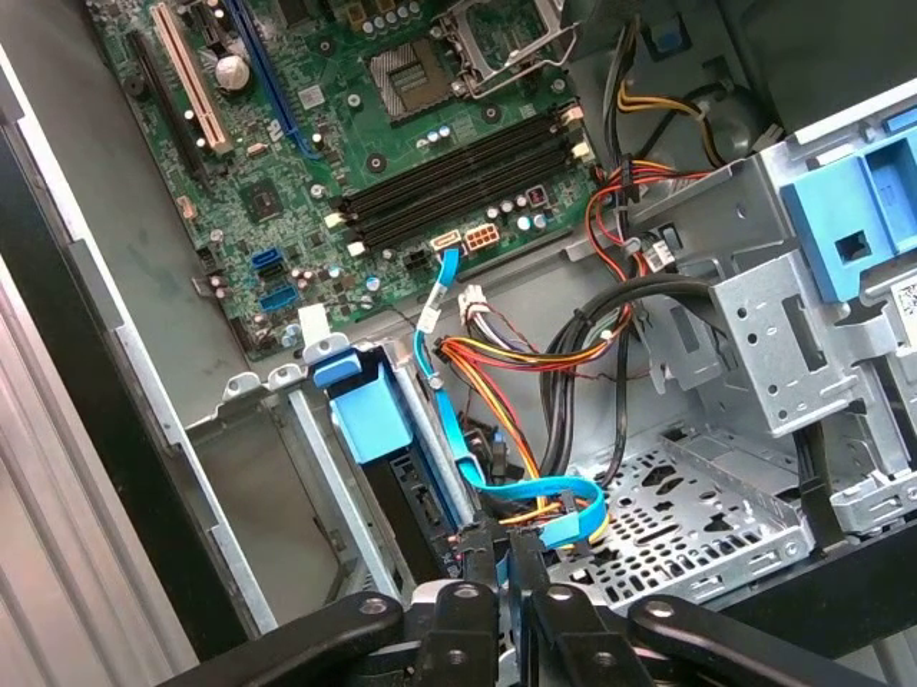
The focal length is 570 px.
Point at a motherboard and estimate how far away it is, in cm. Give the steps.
Position in the image: (335, 142)
Opposite edges: (166, 183), (565, 31)
Size in the image = √((565 − 166)² + (183 − 31)²) = 427 px
Actual size ≈ 25.1 cm
Depth = focal length × actual size / size in the image = 570 × 25.1 / 427 = 33.5 cm
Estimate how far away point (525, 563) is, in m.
0.135
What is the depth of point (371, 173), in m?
0.341
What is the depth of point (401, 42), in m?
0.337
